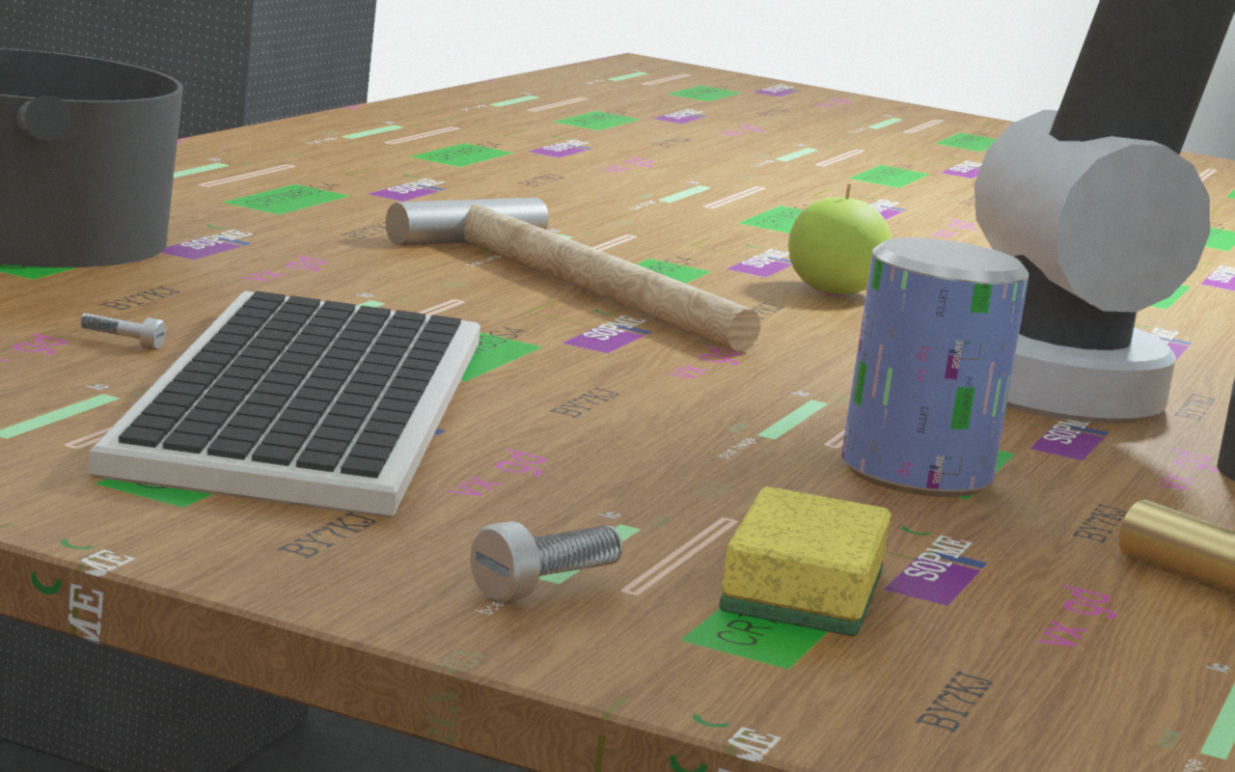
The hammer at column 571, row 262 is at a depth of 146 centimeters.
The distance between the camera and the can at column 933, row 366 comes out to 112 centimeters.
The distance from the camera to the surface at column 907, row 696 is 90 centimeters.
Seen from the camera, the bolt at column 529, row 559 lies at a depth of 93 centimeters.
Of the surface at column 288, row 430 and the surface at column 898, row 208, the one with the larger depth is the surface at column 898, row 208.
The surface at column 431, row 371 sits 118 centimeters from the camera.
